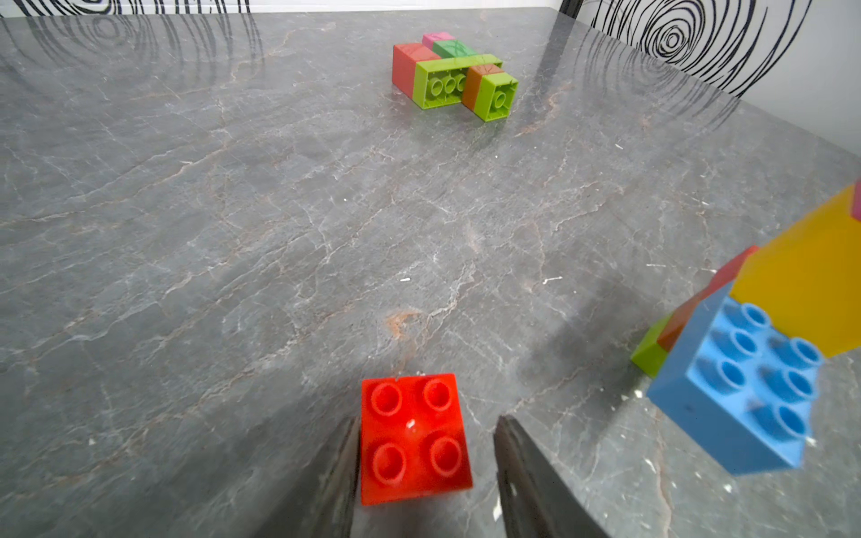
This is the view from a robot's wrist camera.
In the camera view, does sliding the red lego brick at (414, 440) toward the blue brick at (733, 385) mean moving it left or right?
Right
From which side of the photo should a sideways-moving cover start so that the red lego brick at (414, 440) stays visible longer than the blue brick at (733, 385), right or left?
Right
